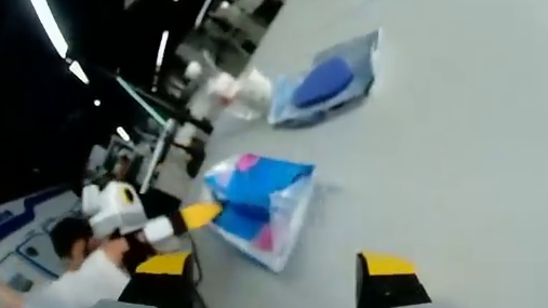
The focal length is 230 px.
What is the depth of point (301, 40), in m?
0.494
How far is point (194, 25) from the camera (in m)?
3.909
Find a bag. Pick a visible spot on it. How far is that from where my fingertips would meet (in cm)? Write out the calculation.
Where the fingertips would meet: pixel (287, 247), depth ≈ 12.8 cm
Bag: pixel (263, 191), depth ≈ 22.5 cm
Ahead = object depth − fingertip depth = 22.5 − 12.8 = 9.7 cm
Right of the fingertips ≈ -1.6 cm
Down from the fingertips ≈ -1.7 cm
Distance = √(ahead² + right² + down²) = √(9.7² + (-1.6)² + (-1.7)²) = 10.0 cm
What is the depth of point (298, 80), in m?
0.371
